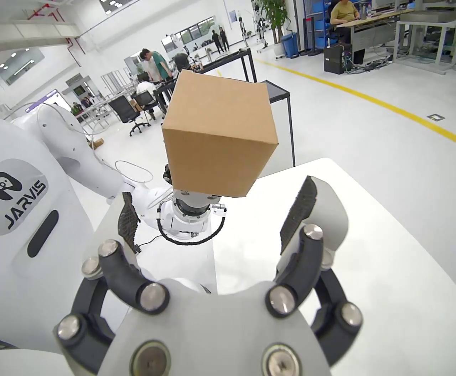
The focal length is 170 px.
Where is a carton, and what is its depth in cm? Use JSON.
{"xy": [217, 141], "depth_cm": 12.0}
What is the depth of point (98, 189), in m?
0.47
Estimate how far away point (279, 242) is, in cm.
57.9
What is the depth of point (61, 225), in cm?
24.6
